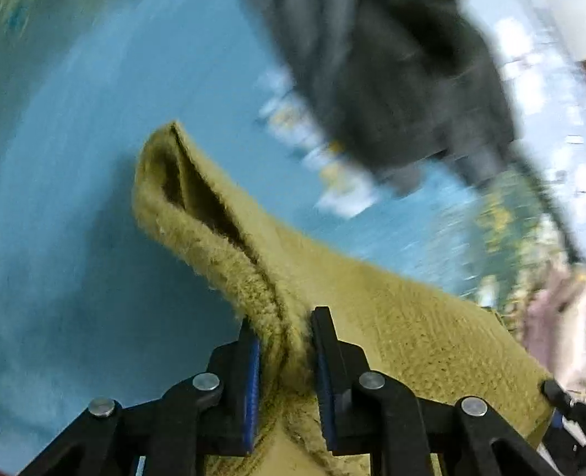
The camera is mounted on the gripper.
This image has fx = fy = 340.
Prompt: In this picture, how far from the camera is the spot at pixel (x=244, y=388), in centimetres?
Response: Roughly 8.1 centimetres.

Prompt: Let me know the depth of the blue floral bedspread @ (x=75, y=193). Give it in centimetres.
Response: Estimated at 26.6 centimetres.

Prompt: between the dark grey garment @ (x=395, y=39) and the spot at pixel (x=59, y=275) which is further from camera
Response: It would be the dark grey garment @ (x=395, y=39).

Prompt: what depth is the spot at pixel (x=369, y=166) at
Give it in centimetres.
Response: The depth is 42.0 centimetres.

Prompt: I want to know how far the spot at pixel (x=63, y=169) is from the camera. Give it in centimetres.
Response: Depth: 25.9 centimetres.

Prompt: closest to cam between the spot at pixel (x=271, y=209) and the spot at pixel (x=107, y=423)?
Response: The spot at pixel (x=107, y=423), I think.

